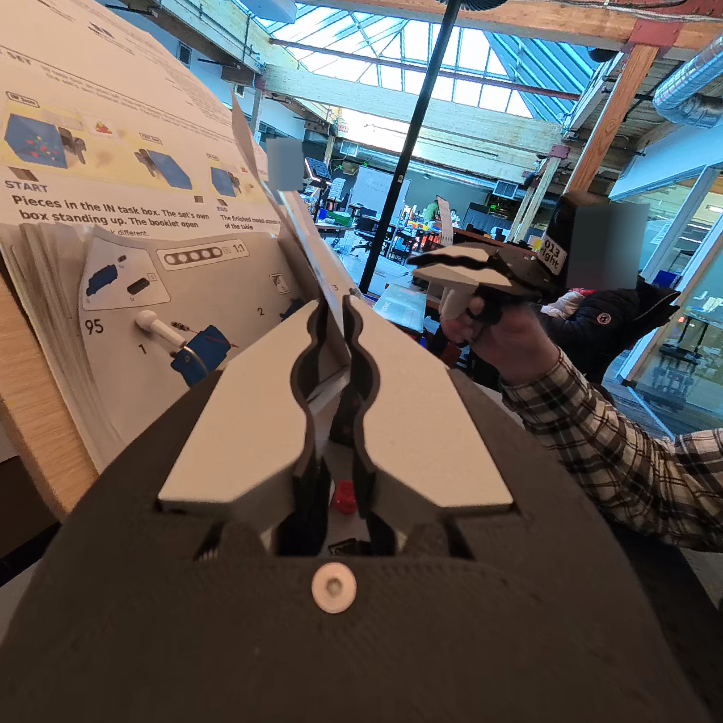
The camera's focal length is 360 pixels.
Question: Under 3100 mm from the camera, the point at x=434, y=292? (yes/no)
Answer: Yes

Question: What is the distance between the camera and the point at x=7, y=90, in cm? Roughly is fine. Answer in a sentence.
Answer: Measured from the camera, the point at x=7, y=90 is 15 cm away.

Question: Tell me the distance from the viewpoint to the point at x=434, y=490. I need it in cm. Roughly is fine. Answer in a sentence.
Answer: Seen from the camera, the point at x=434, y=490 lies at a depth of 7 cm.

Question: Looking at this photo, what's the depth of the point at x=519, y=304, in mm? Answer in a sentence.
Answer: The estimated depth of the point at x=519, y=304 from the camera is 390 mm.

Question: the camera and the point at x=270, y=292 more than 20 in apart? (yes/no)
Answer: No

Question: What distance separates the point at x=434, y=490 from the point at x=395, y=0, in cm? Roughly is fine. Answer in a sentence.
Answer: In the real scene, the point at x=434, y=490 and the point at x=395, y=0 are separated by 515 cm, point to point.

